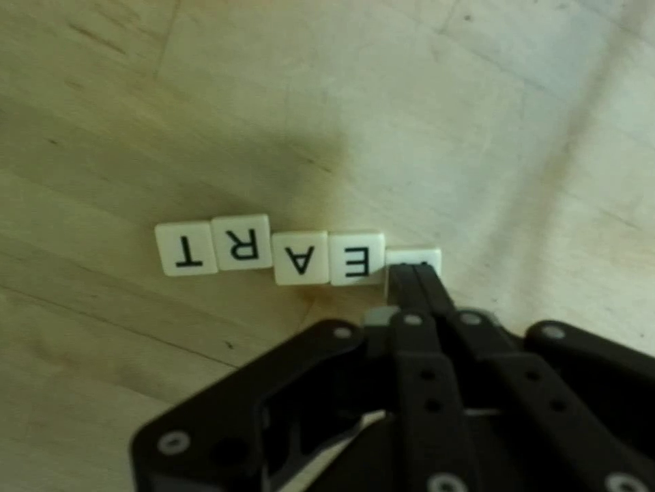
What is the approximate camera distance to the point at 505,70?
14.7 cm

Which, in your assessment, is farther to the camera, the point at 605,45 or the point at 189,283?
the point at 189,283

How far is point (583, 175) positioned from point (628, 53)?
1.44 inches

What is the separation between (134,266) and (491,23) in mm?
137

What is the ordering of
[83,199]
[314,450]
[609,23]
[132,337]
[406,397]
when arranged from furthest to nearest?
1. [132,337]
2. [83,199]
3. [609,23]
4. [314,450]
5. [406,397]

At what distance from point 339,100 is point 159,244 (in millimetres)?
75

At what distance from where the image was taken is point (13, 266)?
17.3cm

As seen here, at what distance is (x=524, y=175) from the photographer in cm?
16.1

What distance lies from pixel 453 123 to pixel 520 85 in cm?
2.1

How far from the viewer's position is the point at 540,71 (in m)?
0.15

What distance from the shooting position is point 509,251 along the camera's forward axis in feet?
0.57

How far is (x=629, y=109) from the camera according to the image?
15.2 cm

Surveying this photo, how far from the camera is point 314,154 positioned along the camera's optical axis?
0.16 meters

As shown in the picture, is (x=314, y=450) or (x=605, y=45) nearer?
(x=314, y=450)

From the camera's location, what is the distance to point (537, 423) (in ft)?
0.28

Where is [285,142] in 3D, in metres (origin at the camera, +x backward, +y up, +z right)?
(-0.155, 0.032, -0.013)

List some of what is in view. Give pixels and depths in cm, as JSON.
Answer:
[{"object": "white letter tile", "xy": [413, 255], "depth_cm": 17.1}]

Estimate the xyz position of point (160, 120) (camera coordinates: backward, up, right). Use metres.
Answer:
(-0.152, 0.038, -0.051)
